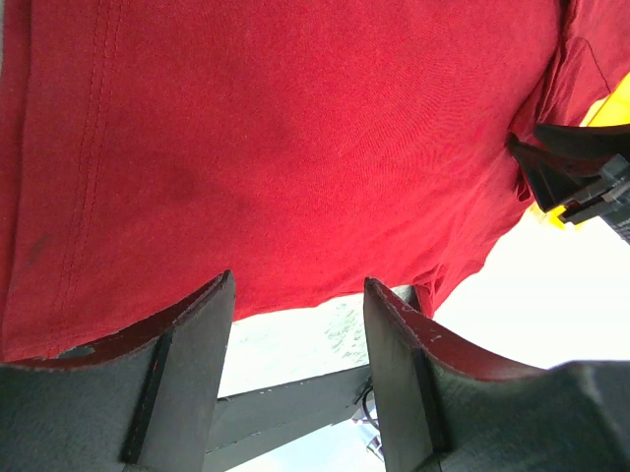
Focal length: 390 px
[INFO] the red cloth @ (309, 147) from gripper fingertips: 9.7 centimetres
